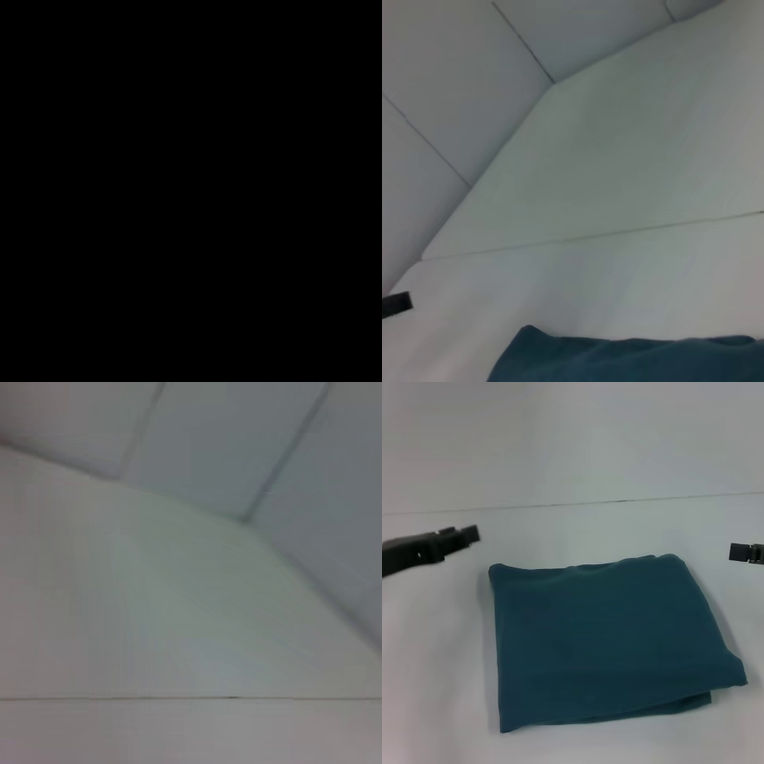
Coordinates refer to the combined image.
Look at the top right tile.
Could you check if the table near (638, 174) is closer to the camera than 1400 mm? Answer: yes
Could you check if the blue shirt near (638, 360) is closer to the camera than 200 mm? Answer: no
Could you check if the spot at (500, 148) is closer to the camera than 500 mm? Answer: no
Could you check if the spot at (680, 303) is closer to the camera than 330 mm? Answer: no
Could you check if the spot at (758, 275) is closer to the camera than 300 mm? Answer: no
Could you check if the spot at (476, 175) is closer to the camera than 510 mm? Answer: no
